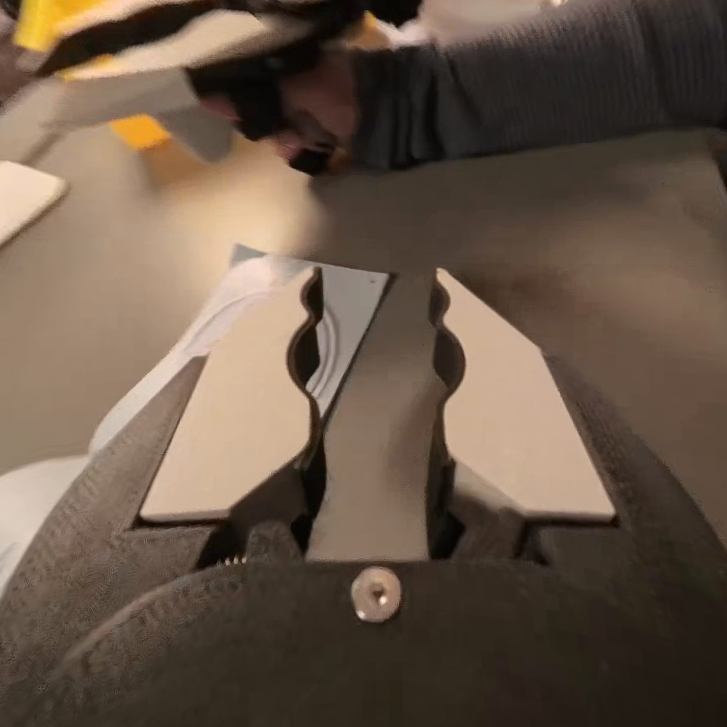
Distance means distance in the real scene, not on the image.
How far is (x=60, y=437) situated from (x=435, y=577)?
240mm

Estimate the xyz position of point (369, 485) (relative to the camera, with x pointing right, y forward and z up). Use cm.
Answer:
(0.3, 17.0, -4.7)

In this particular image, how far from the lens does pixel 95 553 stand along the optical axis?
2.49 inches

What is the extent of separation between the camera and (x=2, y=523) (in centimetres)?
15.8

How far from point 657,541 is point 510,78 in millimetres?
231

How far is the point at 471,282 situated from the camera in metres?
0.199

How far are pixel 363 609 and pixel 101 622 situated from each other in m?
0.033

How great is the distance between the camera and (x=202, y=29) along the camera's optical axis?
0.167 metres

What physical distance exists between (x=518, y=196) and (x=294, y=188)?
0.150 metres

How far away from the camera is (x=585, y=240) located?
0.190m

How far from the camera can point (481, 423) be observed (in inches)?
3.11

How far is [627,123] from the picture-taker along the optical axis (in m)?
0.204

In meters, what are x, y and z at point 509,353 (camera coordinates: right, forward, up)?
(0.034, 0.094, 0.003)

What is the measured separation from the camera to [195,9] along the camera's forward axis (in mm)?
183

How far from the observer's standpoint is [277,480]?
0.233 ft

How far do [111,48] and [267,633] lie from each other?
0.253 metres

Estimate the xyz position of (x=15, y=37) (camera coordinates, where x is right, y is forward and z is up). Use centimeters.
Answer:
(-312.9, 351.2, 295.9)

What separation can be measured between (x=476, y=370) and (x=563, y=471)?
2.7 cm
